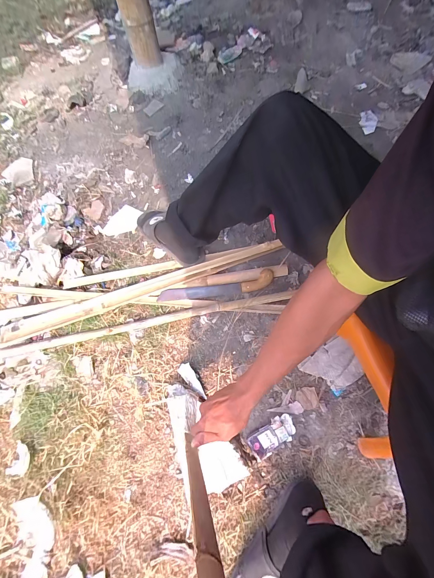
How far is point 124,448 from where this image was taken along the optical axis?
60.8cm

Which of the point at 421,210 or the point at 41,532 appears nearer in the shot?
the point at 421,210

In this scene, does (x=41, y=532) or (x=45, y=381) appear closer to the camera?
(x=41, y=532)

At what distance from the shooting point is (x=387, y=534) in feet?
1.733

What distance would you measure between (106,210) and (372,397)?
958 millimetres

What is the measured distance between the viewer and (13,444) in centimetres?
62.9

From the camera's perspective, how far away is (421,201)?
8.15 inches

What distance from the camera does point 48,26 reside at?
1.531 m

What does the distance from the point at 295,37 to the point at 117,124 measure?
0.895 metres

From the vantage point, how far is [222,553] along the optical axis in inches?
20.12

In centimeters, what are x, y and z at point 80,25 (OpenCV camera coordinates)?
(-80.0, -154.5, 149.2)

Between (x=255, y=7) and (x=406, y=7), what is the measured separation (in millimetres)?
745

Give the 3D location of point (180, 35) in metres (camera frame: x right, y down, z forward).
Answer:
(-0.176, -1.215, 1.218)

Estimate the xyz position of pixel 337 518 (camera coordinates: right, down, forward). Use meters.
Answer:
(0.253, 0.484, 0.537)

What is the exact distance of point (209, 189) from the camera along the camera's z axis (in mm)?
444

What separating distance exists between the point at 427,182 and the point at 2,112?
5.343 ft

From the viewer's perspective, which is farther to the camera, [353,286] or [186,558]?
[186,558]

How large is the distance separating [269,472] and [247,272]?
18.96 inches

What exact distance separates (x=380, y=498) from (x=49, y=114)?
1717mm

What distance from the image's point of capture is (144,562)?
0.517 m

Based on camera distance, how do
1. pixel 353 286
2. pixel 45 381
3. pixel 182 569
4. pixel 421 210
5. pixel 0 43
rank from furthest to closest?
pixel 0 43
pixel 45 381
pixel 182 569
pixel 353 286
pixel 421 210

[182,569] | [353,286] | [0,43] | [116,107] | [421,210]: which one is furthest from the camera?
[0,43]

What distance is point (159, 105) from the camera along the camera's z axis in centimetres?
105.2
